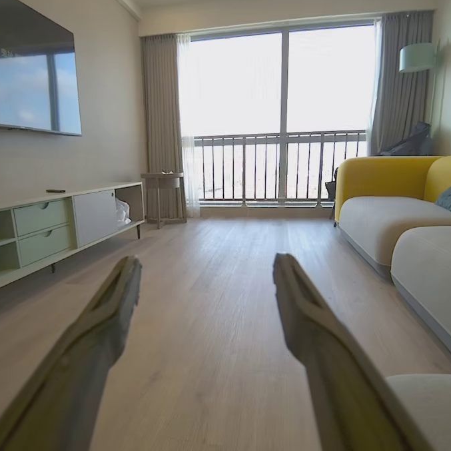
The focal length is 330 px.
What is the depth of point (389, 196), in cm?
245.3
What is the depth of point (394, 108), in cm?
307.7
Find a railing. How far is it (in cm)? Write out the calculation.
Position in the image: (261, 168)
Opposite edges: (279, 133), (281, 202)
Size in pixels = sqrt((281 - 279)^2 + (202 - 133)^2) = 69 px
True size ≈ 74.6 cm
Distance = focal length * true size / size in pixels = 330 * 74.6 / 69 = 356.8 cm
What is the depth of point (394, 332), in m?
1.232
